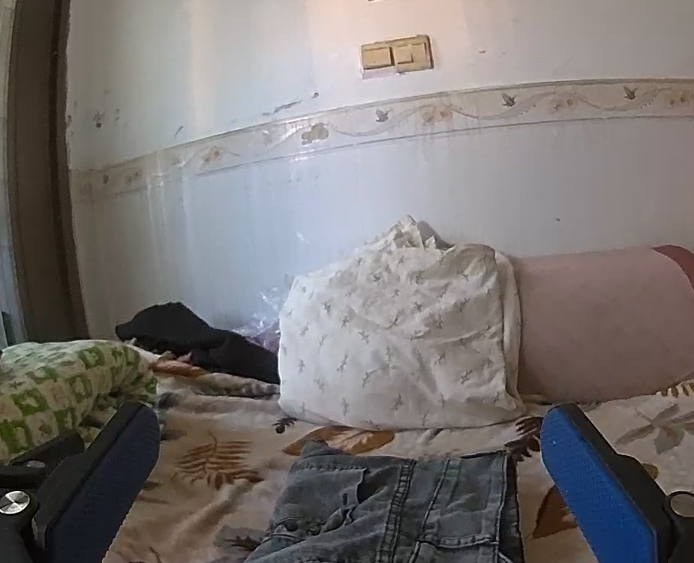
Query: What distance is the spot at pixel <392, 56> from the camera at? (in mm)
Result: 980 millimeters
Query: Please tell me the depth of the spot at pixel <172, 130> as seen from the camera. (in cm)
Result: 117.6 centimeters
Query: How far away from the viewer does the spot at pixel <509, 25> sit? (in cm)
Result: 89.0 centimeters
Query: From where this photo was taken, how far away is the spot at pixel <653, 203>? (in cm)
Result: 85.3 centimeters
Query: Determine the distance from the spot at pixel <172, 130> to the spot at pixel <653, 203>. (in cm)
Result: 124.1 centimeters
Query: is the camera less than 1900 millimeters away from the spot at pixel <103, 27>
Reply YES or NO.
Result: YES
